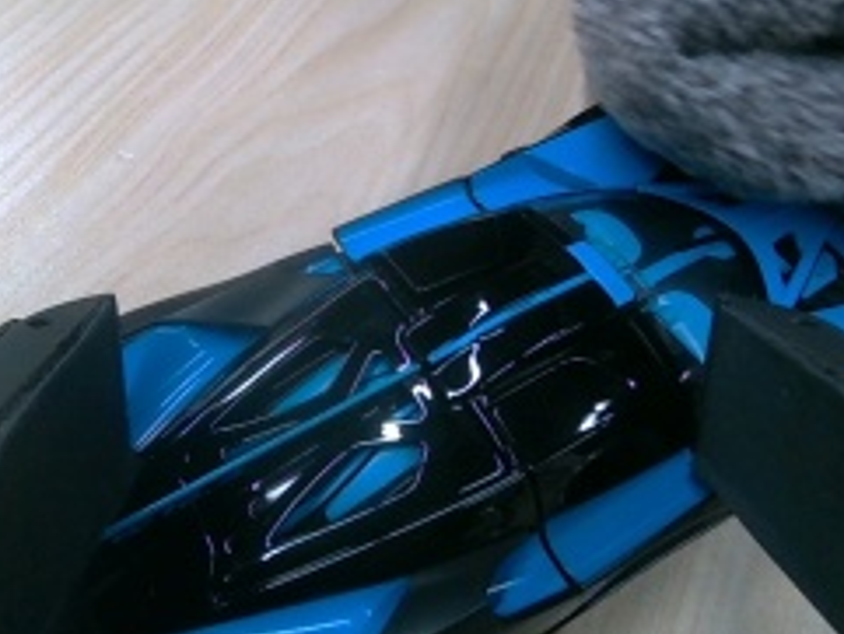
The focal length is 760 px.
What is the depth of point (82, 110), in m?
0.176
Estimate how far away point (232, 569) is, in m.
0.091
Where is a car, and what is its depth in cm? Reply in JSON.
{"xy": [414, 397], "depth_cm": 9.6}
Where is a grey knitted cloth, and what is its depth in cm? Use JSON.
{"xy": [838, 61], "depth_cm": 11.2}
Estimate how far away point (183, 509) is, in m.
0.086
